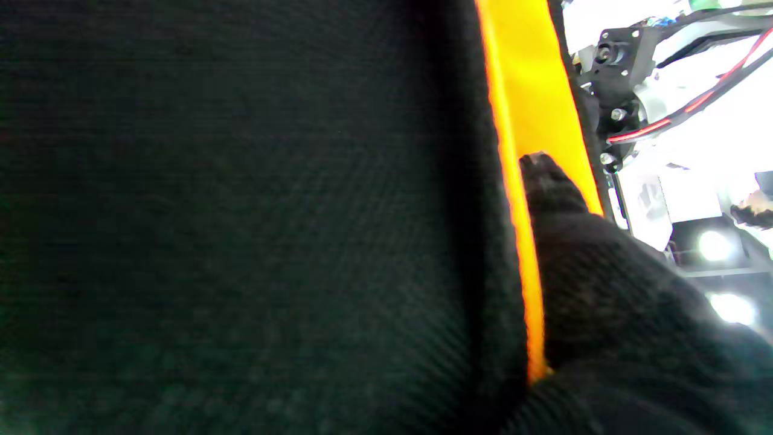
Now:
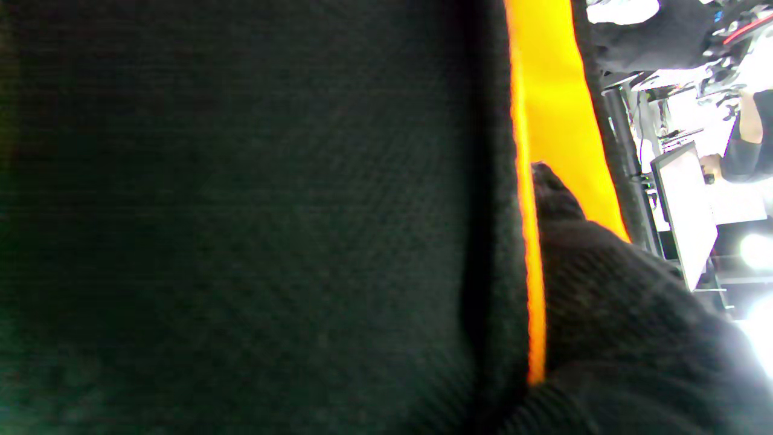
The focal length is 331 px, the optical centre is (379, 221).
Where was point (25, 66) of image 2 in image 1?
out of view
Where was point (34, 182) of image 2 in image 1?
out of view
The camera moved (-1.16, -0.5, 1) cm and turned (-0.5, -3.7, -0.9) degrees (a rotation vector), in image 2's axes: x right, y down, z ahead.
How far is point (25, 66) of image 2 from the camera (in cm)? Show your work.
In image 1: out of view, so can't triangulate
Depth: about 7.3 cm
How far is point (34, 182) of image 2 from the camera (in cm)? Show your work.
In image 1: out of view, so can't triangulate
Depth: about 7.1 cm
